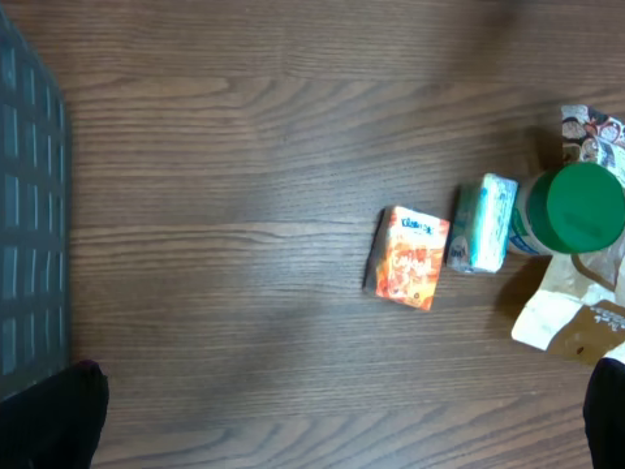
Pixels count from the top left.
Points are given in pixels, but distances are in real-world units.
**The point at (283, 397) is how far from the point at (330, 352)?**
2.1 in.

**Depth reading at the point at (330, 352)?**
13.7 in.

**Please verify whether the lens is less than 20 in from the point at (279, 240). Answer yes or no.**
Yes.

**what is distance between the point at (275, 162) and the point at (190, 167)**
2.7 in.

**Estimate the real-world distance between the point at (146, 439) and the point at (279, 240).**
7.3 in.

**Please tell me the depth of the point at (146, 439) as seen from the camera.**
13.0 in.

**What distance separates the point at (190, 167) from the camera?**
13.7 in.

